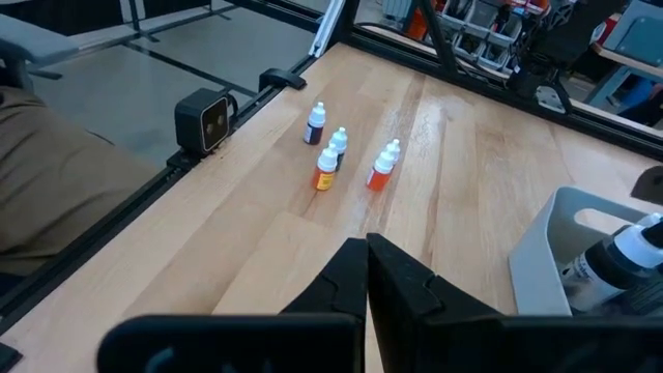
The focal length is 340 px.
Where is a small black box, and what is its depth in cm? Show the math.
Position in the image: (201, 110)
Edges: (200, 155), (204, 88)
Size in the image = sqrt((204 - 200)^2 + (155 - 88)^2) = 67 px
Physical size ≈ 6.2 cm
Distance = focal length * physical size / size in the image = 340 * 6.2 / 67 = 31.5 cm
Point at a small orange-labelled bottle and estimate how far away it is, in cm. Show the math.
Position in the image: (380, 171)
Edges: (372, 190), (390, 153)
Size in the image = sqrt((390 - 372)^2 + (190 - 153)^2) = 41 px
Physical size ≈ 4.2 cm
Distance = focal length * physical size / size in the image = 340 * 4.2 / 41 = 34.8 cm
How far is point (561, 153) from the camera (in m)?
0.52
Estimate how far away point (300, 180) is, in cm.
33.3
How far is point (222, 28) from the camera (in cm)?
264.0
